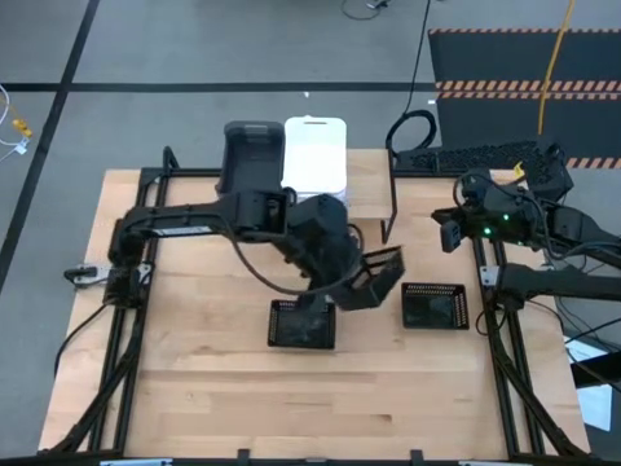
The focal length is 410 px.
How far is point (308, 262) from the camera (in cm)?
66.3
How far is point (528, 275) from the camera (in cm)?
89.7
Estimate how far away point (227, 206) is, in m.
0.606
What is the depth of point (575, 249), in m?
0.670
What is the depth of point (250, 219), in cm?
58.6
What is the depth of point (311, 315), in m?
0.649
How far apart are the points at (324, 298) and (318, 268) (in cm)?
4.8
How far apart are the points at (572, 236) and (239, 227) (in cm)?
52.9
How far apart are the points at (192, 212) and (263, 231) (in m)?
0.114
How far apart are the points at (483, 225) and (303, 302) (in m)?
0.374
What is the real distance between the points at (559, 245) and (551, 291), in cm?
23.1
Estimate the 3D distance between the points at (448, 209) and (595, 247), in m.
0.267
